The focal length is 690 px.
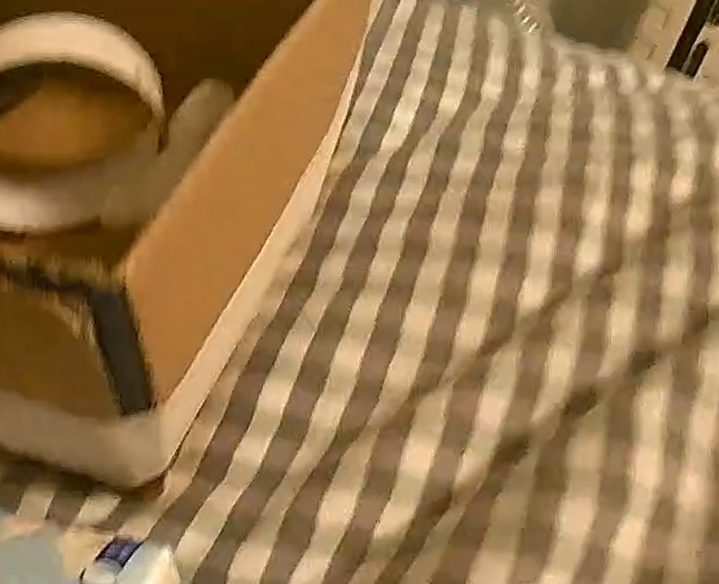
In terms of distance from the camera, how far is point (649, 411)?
184 mm

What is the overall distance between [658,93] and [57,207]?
0.949ft

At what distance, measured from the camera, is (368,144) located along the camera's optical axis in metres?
0.298

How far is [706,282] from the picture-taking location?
0.715 feet

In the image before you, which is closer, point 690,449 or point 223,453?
point 690,449

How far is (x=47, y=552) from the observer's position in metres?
0.150

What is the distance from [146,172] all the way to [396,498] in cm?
13.9

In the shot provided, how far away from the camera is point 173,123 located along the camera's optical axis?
226 mm

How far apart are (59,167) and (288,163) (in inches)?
4.71

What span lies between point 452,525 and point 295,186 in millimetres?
107

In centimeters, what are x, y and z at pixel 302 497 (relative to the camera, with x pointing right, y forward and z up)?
(-1.5, 18.8, -5.8)

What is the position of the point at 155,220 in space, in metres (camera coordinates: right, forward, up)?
(-0.036, 0.118, 0.013)

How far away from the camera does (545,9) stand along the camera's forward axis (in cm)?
147.0

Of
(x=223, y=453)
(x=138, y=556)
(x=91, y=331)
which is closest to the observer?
(x=91, y=331)

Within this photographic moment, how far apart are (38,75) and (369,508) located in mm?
251

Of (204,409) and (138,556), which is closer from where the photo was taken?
(138,556)

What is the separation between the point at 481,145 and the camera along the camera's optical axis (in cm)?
29.0

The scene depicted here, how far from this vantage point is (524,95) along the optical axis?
32.9cm

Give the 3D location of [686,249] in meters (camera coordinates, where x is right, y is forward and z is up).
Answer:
(0.118, 0.228, 0.019)

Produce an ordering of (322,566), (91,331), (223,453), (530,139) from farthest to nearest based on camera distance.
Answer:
1. (530,139)
2. (223,453)
3. (322,566)
4. (91,331)

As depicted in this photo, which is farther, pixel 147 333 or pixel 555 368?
pixel 555 368

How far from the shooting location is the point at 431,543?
17.2cm

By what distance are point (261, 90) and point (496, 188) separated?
0.142 meters
